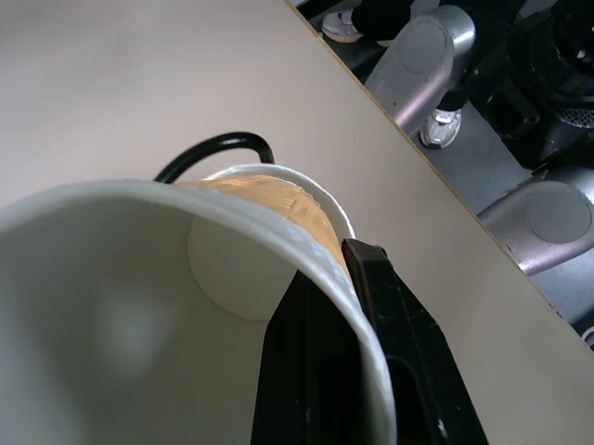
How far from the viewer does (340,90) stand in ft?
0.902

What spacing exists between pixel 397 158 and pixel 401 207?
0.037 meters

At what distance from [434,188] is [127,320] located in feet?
0.710

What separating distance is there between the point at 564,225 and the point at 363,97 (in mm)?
295

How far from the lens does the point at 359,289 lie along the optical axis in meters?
0.069

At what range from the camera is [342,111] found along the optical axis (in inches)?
10.66

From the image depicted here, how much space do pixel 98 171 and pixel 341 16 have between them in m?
1.183

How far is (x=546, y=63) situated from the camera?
33.9 centimetres

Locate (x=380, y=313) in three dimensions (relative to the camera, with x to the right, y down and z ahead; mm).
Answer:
(15, 16, 64)

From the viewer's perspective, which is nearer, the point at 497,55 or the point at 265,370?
the point at 265,370

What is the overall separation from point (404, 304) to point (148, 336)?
78 mm

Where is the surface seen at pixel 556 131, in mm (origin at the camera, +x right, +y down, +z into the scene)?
(266, -95, 371)

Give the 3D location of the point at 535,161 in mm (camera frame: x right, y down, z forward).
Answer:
(274, -72, 418)

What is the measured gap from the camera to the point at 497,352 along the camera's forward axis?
0.230m

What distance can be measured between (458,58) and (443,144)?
2.574ft

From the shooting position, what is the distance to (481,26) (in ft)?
1.368

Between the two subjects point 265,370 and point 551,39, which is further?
point 551,39

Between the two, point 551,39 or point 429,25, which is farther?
point 429,25

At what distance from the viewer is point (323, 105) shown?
10.72 inches

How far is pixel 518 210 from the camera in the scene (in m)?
0.430

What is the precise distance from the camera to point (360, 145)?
26.4 centimetres

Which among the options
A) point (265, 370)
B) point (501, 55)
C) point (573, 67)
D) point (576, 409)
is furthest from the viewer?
point (501, 55)

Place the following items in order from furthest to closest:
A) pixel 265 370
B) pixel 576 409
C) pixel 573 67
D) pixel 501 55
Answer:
pixel 501 55
pixel 573 67
pixel 576 409
pixel 265 370
